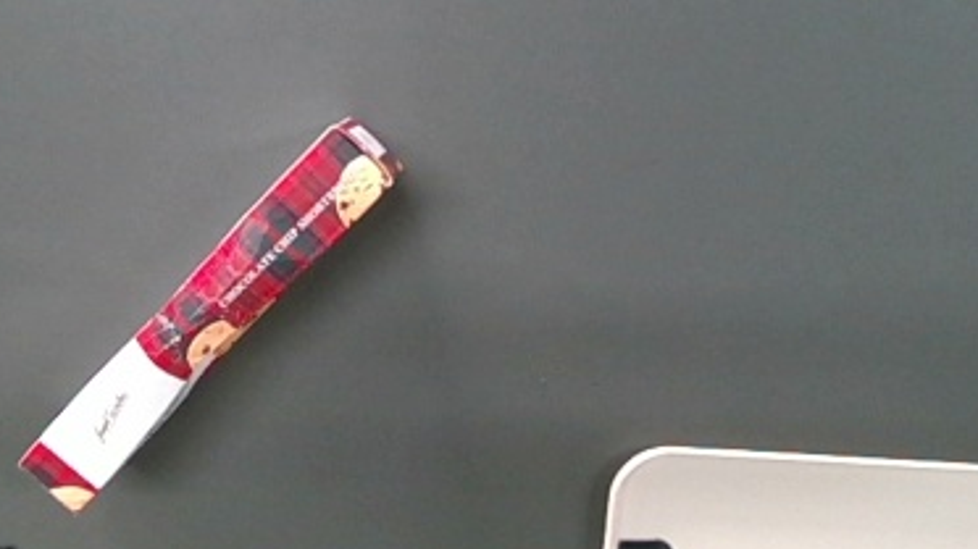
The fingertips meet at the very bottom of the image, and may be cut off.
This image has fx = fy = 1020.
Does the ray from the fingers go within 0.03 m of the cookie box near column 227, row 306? no
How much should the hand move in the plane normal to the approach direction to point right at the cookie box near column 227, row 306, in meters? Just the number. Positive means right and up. (-0.062, -0.042)
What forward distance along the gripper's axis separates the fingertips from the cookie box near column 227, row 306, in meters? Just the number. 0.321
